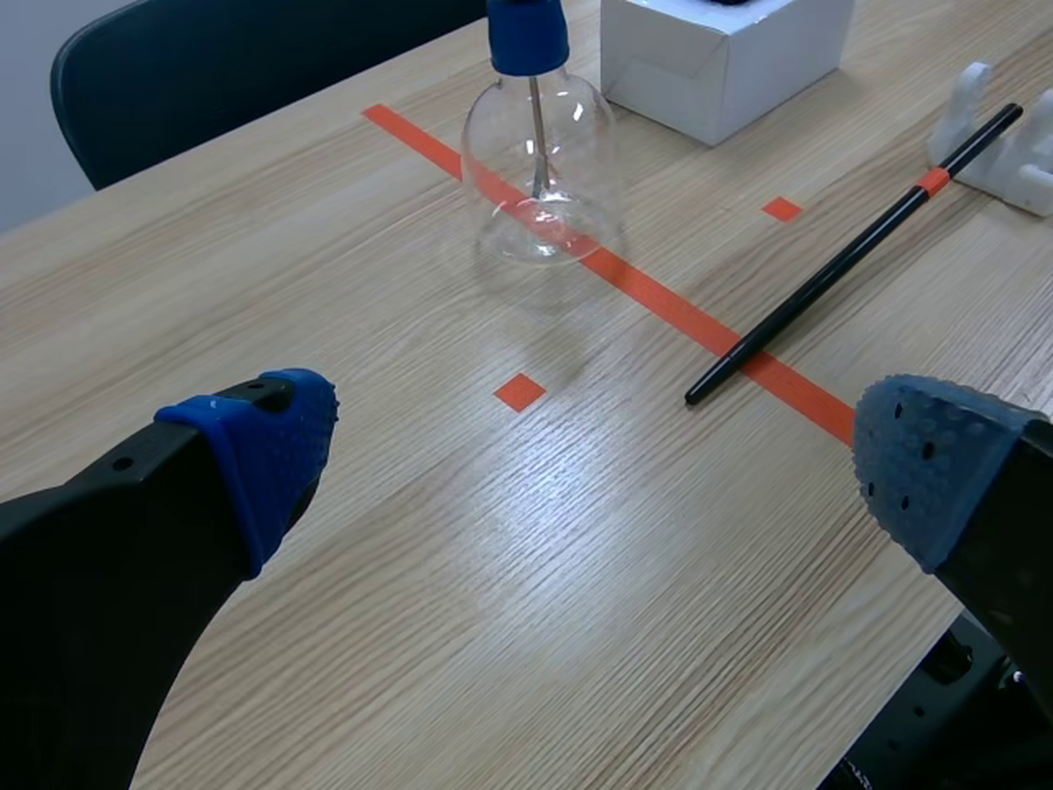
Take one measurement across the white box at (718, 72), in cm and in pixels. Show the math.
Actual size ~ 17.8 cm
Edges: (601, 72), (830, 72)
Size in the image = 830 - 601 = 229 px
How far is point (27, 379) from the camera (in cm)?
37.3
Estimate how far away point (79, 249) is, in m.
0.45
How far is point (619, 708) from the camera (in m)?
0.24
